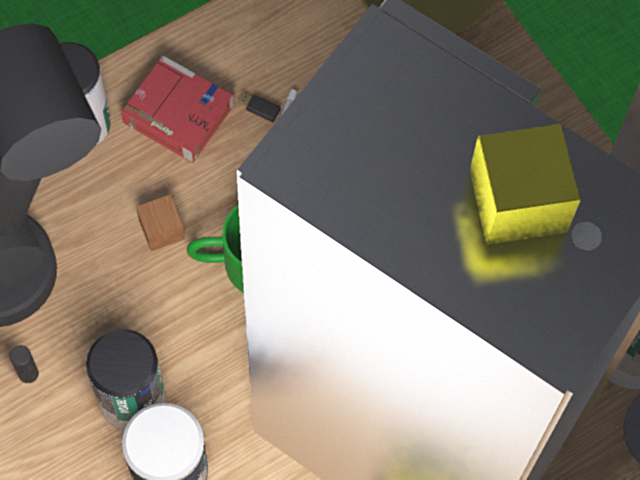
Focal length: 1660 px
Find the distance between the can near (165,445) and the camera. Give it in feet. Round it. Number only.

5

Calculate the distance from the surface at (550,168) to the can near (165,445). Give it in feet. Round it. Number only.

2

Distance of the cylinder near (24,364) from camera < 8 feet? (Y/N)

Y

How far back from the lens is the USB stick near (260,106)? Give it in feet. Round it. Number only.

6

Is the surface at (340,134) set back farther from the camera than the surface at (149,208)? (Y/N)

N

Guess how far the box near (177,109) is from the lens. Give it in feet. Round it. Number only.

6

